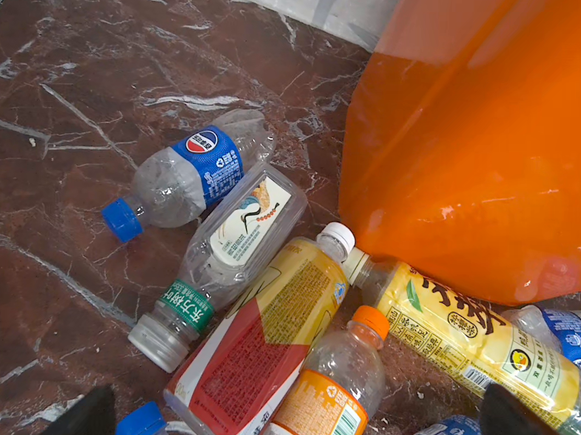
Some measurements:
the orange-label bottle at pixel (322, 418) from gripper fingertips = 17.0 cm
